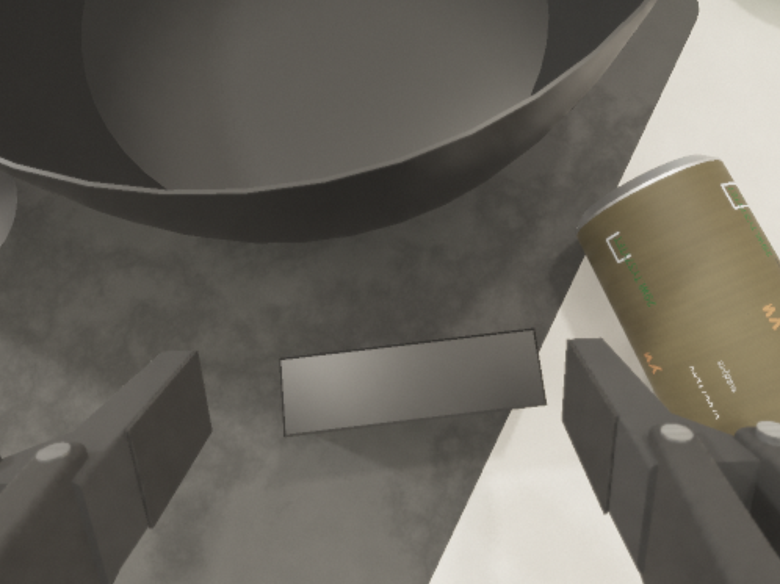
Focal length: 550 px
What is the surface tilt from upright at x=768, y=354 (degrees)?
roughly 82 deg
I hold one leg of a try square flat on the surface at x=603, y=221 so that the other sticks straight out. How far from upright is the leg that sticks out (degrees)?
roughly 61 deg
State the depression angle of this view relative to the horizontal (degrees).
roughly 77 deg
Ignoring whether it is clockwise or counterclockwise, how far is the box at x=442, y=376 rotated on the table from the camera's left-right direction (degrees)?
roughly 6 deg
